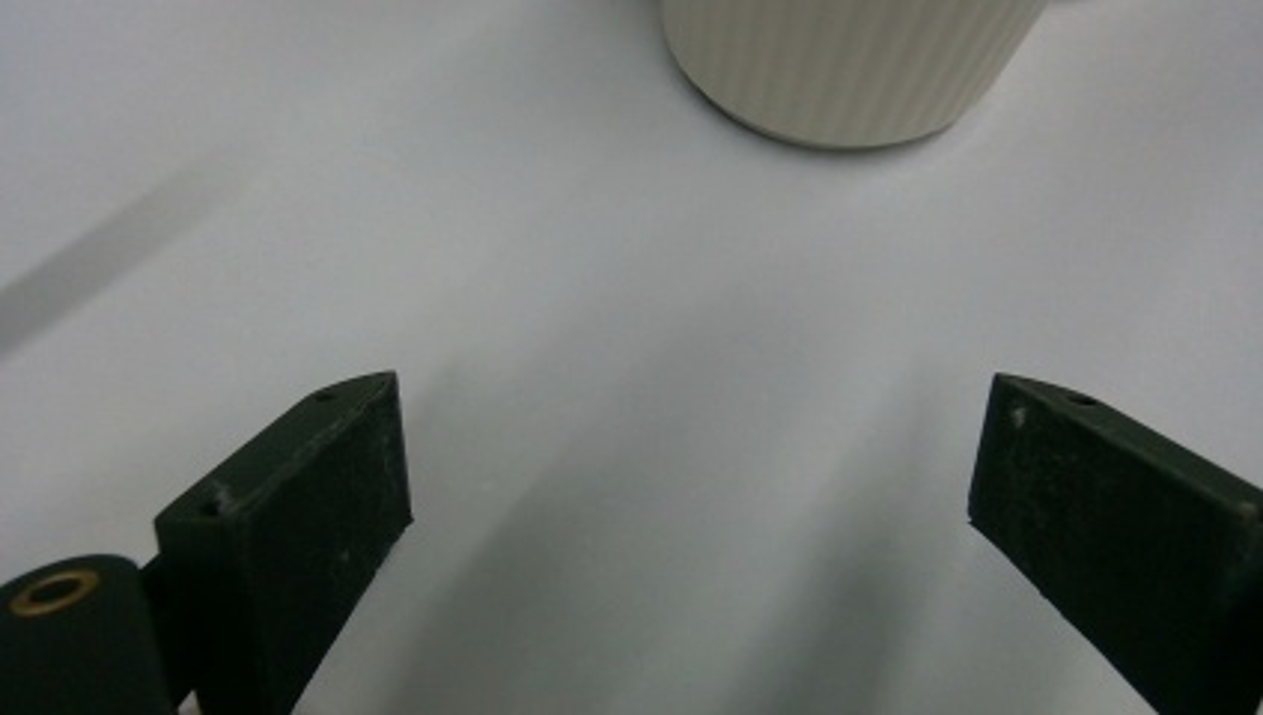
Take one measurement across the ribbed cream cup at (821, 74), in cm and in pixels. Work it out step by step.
Actual size ≈ 6.9 cm
Edge pixels: (686, 74), (999, 74)
Size in pixels = 999 − 686 = 313 px
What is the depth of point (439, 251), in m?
0.14
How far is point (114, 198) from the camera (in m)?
0.15
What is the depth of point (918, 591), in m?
0.11
